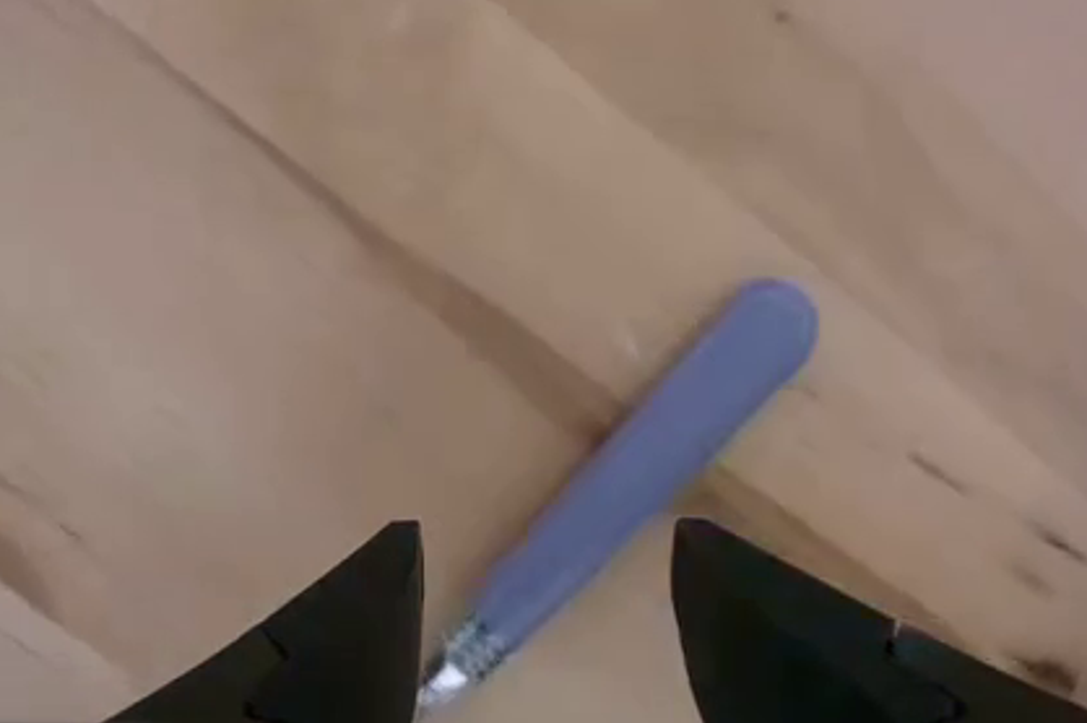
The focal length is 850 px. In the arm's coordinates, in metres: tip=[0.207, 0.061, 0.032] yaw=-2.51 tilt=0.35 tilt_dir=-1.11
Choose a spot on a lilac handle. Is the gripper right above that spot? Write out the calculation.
Lilac handle: pixel (656, 466)
Where the gripper would land: (515, 493)
Error right in the picture ≈ 0.028 m
Error up in the picture ≈ 0.006 m
Picture right, in the arm's axes = (cos(yaw), sin(yaw)) = (cos(-2.51), sin(-2.51)) = (-0.807, -0.590)
Picture up, in the arm's axes = (-sin(yaw), cos(yaw)) = (0.590, -0.807)
Move = error right * picture right + error up * picture up = 0.028 * (-0.807, -0.590) + 0.006 * (0.590, -0.807) = (-0.019, -0.021) m
New position = tip + move = (0.207, 0.061) + (-0.019, -0.021) = (0.188, 0.040) m
Length of the move = sqrt((-0.019)^2 + (-0.021)^2) = 0.028 m
Lined up (within 0.02 m)? 0.028 >= 0.02, so no
